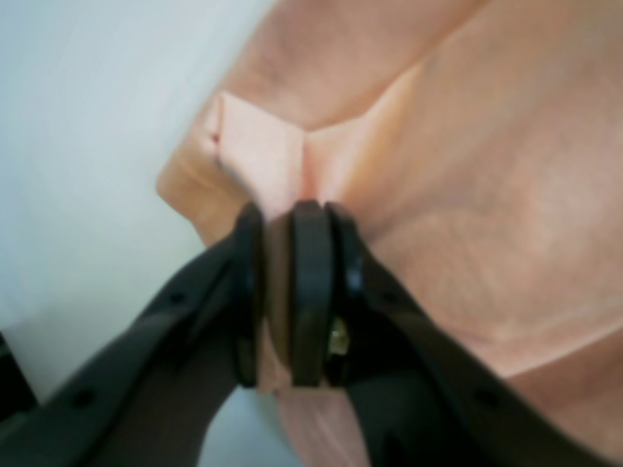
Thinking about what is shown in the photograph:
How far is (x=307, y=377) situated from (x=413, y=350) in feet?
0.116

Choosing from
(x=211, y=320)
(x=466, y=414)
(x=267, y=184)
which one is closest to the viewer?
(x=466, y=414)

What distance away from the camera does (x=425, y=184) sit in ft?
0.401

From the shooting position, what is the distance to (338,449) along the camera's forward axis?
16.3cm

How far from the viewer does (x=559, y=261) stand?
4.39 inches

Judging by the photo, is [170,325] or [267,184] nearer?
[170,325]

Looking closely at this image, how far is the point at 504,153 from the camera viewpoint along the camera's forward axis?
114 millimetres

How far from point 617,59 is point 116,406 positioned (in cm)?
11.6

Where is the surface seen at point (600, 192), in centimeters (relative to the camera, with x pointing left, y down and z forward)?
(-6.7, -0.9, 10.4)

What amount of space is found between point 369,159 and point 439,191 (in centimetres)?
2.1

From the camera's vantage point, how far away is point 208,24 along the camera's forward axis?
16.7 cm

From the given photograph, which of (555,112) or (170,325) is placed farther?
(555,112)

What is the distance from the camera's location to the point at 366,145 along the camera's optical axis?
0.126 m

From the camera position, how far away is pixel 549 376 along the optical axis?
119 mm

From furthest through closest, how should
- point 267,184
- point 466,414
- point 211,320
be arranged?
point 267,184 → point 211,320 → point 466,414

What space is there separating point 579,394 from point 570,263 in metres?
0.040

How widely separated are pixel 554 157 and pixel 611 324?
4.6 cm

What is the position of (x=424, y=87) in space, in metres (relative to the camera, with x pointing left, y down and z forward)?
(-0.031, -0.040, 0.121)

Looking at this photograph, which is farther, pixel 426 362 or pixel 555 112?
pixel 555 112

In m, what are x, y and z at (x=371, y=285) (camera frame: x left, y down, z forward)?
(-0.012, 0.011, 0.090)

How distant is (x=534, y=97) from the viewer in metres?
0.106

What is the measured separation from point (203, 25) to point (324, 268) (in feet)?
0.415

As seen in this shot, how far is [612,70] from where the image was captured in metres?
0.096
